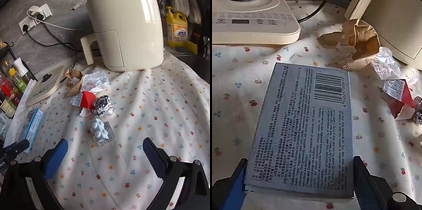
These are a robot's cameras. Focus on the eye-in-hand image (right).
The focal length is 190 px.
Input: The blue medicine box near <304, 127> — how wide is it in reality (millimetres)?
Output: approximately 60mm
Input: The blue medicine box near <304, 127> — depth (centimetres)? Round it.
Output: approximately 12cm
